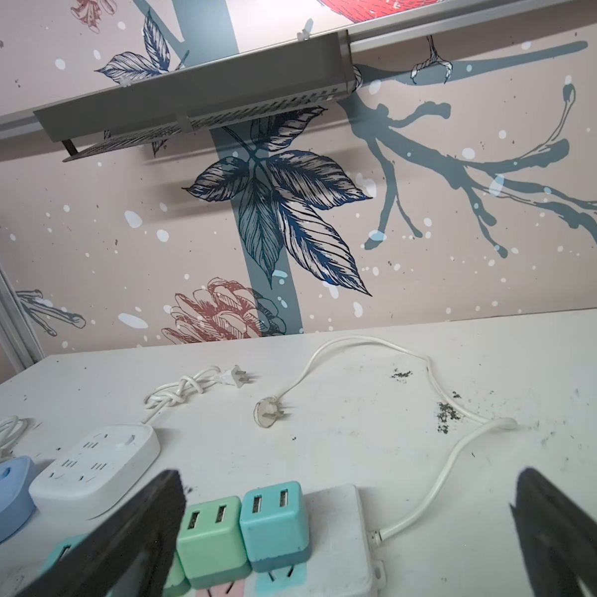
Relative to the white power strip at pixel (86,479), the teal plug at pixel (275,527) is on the right in the image.
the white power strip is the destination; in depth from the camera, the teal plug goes farther
